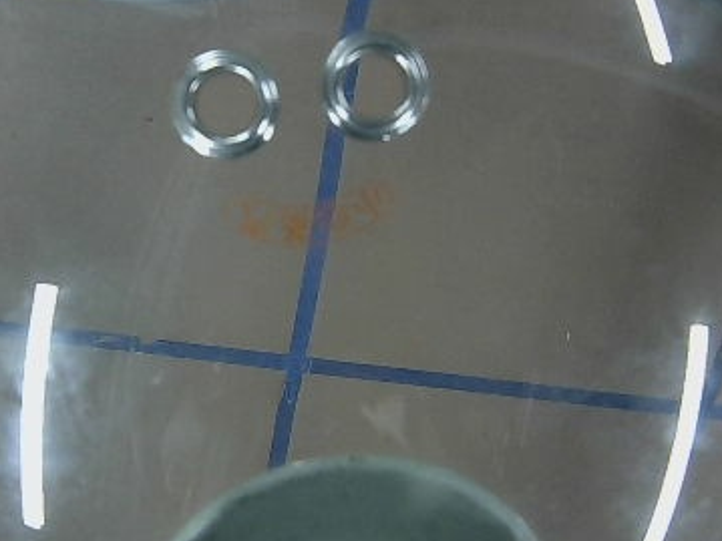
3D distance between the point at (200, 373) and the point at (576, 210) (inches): 8.4
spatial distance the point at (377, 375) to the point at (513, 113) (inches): 6.3
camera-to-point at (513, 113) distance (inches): 18.0
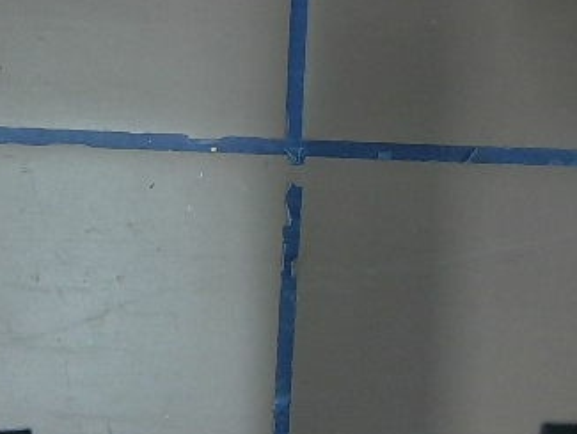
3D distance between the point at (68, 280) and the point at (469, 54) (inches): 10.6
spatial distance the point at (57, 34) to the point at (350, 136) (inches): 7.1
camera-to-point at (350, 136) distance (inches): 19.0
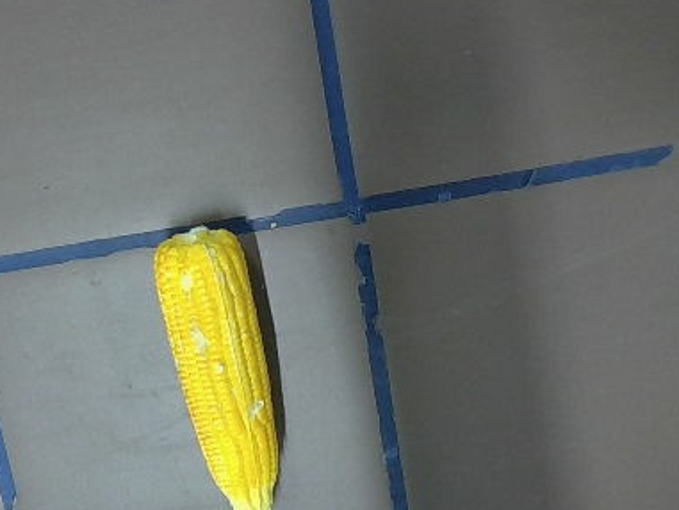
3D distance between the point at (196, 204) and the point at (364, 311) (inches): 4.6
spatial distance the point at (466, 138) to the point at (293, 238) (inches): 4.5
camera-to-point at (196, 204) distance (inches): 18.8
